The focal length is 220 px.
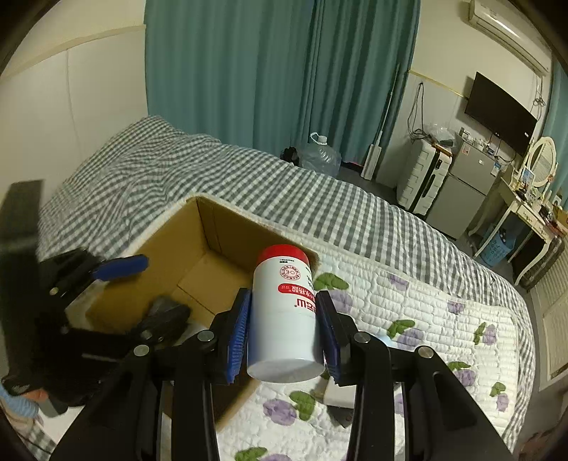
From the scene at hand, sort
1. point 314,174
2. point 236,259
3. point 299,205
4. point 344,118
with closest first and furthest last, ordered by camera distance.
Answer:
point 236,259 → point 299,205 → point 314,174 → point 344,118

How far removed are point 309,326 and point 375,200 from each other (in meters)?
0.431

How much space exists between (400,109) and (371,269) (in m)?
1.844

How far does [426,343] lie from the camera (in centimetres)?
27.1

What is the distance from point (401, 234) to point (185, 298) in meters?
0.398

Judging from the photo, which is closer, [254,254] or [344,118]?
[254,254]

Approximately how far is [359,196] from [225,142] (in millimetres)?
1114

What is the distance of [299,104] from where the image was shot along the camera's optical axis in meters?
1.854

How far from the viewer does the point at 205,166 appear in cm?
46.8

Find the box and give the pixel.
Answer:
(227,231)

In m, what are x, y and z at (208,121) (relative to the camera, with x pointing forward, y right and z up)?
(1.086, -0.433, 0.675)

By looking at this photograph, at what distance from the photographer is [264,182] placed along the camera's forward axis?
0.458 m

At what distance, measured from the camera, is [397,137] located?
5.314 feet

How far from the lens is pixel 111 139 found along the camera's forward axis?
0.560 m

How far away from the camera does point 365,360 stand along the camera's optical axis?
6.2cm

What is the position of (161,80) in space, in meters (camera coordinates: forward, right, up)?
(0.685, -0.552, 0.715)

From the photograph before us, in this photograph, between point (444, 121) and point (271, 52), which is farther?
point (444, 121)

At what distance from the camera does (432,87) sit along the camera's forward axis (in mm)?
1167

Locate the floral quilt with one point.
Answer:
(424,288)

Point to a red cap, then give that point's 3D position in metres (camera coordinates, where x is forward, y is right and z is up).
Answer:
(283, 253), at (0.124, 0.000, -0.008)
